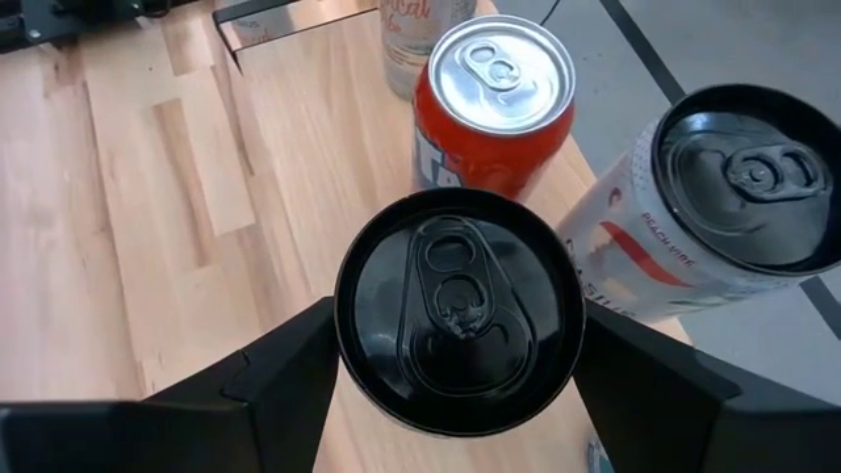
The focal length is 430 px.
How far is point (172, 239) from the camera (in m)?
0.42
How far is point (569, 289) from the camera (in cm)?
9.7
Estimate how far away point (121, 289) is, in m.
0.40
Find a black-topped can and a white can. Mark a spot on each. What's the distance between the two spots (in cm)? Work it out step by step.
Black-topped can: pixel (460, 300), depth ≈ 9.4 cm
White can: pixel (418, 20), depth ≈ 22.7 cm
Difference across the image ≈ 13.1 cm
Depth difference = 22.7 - 9.4 = 13.3 cm
Distance = √(difference across the image² + depth difference²) = √(13.1² + 13.3²) = 18.7 cm
